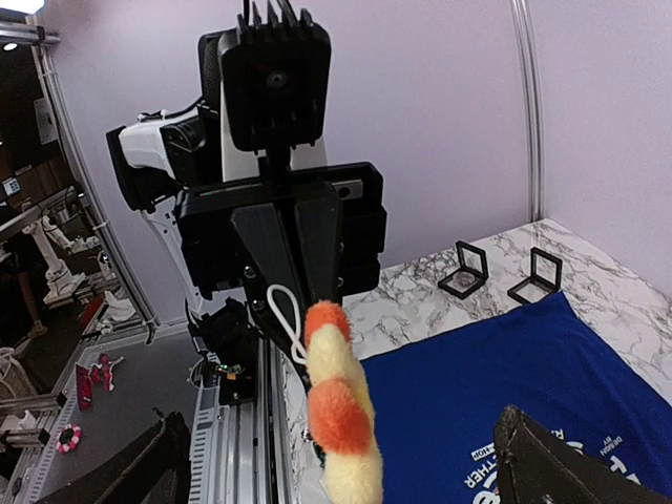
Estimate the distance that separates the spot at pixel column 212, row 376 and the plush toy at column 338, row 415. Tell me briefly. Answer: Looks like 64.4 cm.
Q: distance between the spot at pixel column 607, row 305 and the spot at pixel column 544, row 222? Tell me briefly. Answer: My estimate is 34.7 cm.
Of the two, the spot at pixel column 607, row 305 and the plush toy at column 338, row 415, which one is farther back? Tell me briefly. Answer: The spot at pixel column 607, row 305 is further away.
